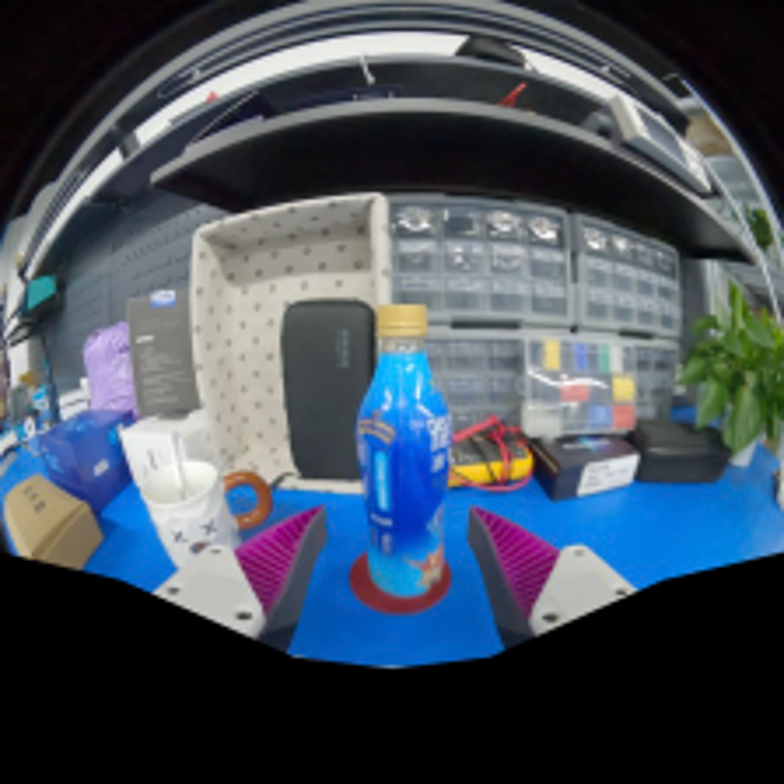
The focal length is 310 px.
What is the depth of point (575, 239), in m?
0.362
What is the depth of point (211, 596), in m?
0.061
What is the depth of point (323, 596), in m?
0.211
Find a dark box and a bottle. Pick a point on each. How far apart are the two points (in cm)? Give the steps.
Dark box: at (582, 467), depth ≈ 30.9 cm
Bottle: at (404, 474), depth ≈ 17.4 cm
Offset across the image ≈ 22.6 cm
Depth offset = 30.9 - 17.4 = 13.5 cm
Total distance = sqrt(offset across the image^2 + depth offset^2) = sqrt(22.6^2 + 13.5^2) = 26.3 cm
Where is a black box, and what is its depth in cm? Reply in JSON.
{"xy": [327, 386], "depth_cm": 34.0}
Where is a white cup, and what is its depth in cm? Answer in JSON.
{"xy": [183, 467], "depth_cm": 24.6}
